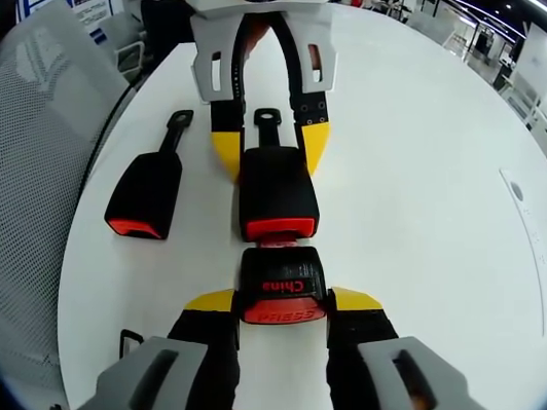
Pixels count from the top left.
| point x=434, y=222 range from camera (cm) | 16.8 |
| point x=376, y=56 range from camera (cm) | 35.8 |
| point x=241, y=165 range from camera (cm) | 15.9 |
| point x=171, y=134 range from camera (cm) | 19.7 |
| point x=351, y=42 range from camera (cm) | 38.8 |
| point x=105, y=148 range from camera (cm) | 20.4 |
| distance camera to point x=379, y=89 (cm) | 28.4 |
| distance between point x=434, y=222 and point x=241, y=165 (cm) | 18.5 |
